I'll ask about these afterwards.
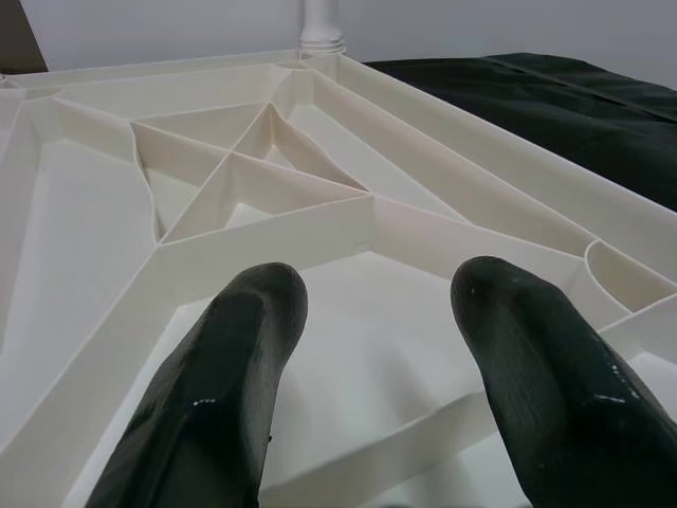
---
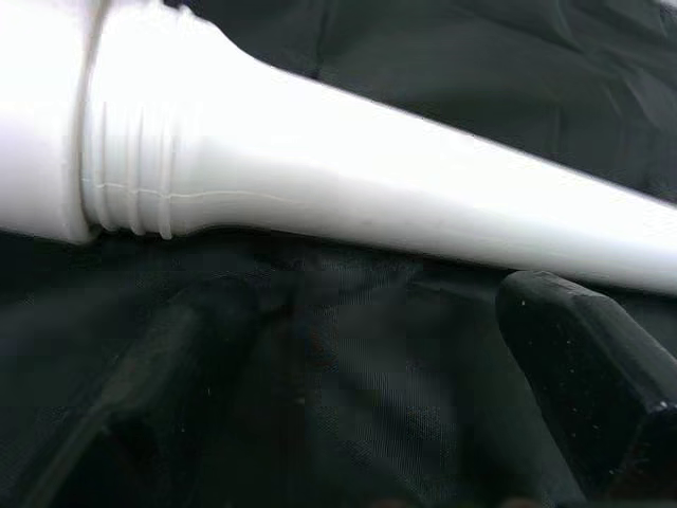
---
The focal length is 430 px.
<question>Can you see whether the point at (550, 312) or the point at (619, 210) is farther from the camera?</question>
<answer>The point at (619, 210).</answer>
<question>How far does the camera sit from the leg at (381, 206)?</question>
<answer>About 96 mm.</answer>
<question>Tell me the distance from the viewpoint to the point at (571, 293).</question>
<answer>About 75 mm.</answer>
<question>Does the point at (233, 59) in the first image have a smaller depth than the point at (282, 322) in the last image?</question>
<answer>No.</answer>
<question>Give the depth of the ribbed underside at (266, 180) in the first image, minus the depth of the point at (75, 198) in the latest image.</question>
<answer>162 mm.</answer>
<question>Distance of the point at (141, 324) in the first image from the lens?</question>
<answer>About 163 mm.</answer>
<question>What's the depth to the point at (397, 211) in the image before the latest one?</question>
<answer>About 212 mm.</answer>
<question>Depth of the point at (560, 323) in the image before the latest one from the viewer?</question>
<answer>About 68 mm.</answer>
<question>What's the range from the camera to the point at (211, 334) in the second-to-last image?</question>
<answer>About 66 mm.</answer>
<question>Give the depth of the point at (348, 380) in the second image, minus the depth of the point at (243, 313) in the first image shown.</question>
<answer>32 mm.</answer>
